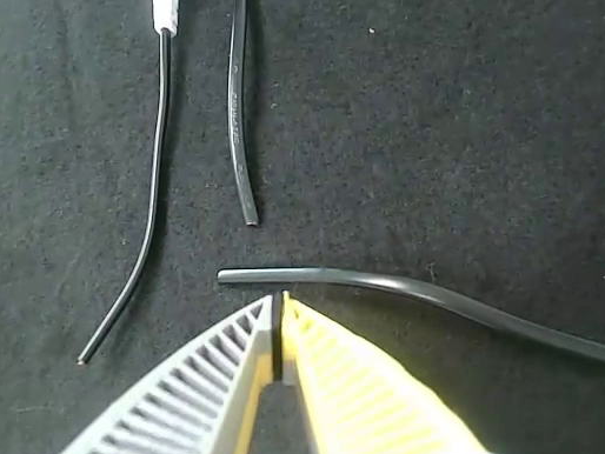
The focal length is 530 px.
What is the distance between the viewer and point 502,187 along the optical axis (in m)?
0.160

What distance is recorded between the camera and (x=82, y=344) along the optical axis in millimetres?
190

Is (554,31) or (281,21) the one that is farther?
(281,21)

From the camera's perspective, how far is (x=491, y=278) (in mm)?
154

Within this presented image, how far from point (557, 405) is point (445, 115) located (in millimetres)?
91

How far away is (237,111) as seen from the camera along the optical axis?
0.196 metres

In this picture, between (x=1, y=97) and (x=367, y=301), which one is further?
(x=1, y=97)

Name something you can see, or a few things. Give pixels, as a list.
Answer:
- cable (296, 273)

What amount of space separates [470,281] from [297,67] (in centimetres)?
9.9

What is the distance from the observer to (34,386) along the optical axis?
0.628 ft

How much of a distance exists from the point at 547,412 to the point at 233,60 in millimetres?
157

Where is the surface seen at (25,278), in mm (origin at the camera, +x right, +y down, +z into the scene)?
(-106, 20, 207)

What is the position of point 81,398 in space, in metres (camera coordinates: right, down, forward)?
(-0.075, 0.058, 0.184)

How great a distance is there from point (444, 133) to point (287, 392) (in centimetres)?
9.4

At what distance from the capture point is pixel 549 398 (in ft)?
0.461

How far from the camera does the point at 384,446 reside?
0.083 meters

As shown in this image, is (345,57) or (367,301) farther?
(345,57)

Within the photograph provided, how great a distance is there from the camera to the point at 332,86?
189 mm
